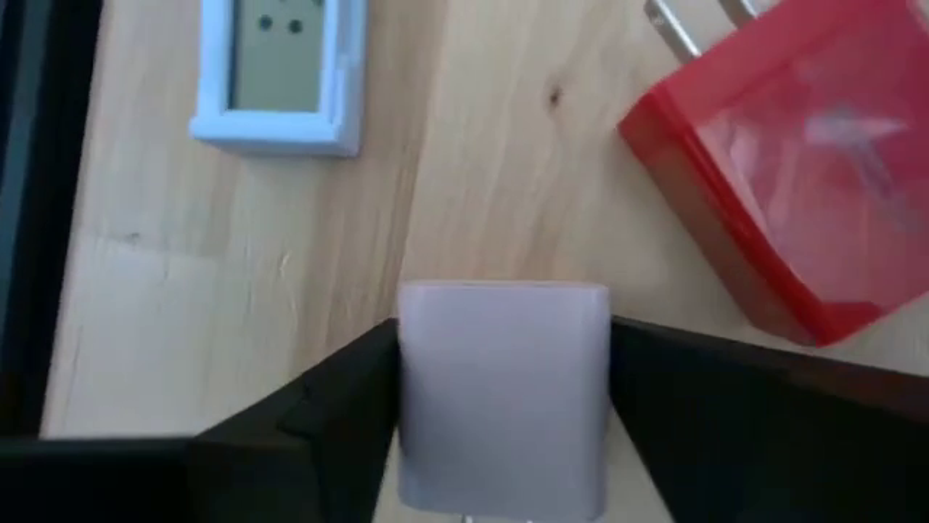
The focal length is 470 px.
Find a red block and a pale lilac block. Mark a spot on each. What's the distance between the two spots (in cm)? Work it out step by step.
Red block: pixel (791, 161), depth ≈ 7.8 cm
Pale lilac block: pixel (501, 392), depth ≈ 8.8 cm
Offset across the image ≈ 6.3 cm
Depth offset = 8.8 − 7.8 = 1.0 cm
Distance = √(offset across the image² + depth offset²) = √(6.3² + 1.0²) = 6.4 cm
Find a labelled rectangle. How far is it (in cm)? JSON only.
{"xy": [277, 66], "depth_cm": 10.5}
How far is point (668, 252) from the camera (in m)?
0.107
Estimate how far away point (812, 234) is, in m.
0.079
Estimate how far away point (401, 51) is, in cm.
11.4
